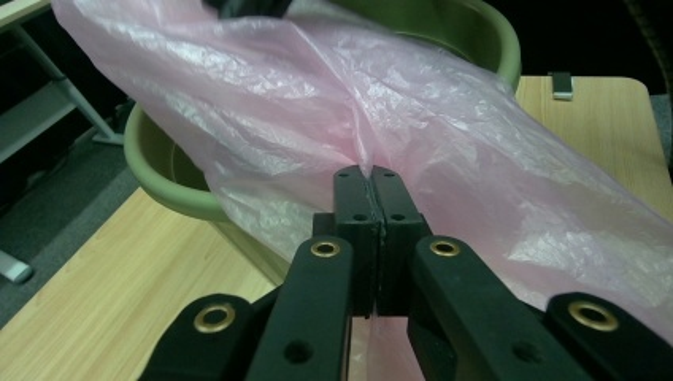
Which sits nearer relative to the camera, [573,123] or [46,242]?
[573,123]

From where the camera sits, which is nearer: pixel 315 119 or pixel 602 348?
pixel 602 348

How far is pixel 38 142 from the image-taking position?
5.744ft

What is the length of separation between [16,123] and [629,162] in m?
2.107

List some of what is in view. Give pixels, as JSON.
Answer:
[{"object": "pink film", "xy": [476, 143]}]

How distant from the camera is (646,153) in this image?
1.123 feet

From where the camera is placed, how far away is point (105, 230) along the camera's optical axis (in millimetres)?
438

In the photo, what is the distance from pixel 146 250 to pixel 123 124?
1.910 meters

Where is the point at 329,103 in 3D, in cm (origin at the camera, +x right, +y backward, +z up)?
(-0.3, -13.9, 3.5)

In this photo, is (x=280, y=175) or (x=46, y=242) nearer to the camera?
(x=280, y=175)

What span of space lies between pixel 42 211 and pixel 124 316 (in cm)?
169.1

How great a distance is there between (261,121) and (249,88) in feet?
0.044

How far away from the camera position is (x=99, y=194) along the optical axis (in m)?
1.582

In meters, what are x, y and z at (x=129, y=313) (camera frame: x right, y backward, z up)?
(-0.209, -0.344, -0.124)

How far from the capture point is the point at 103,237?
43.1 centimetres

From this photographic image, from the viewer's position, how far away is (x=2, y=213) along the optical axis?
5.309 feet

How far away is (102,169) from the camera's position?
5.651ft

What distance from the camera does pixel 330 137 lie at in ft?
0.458
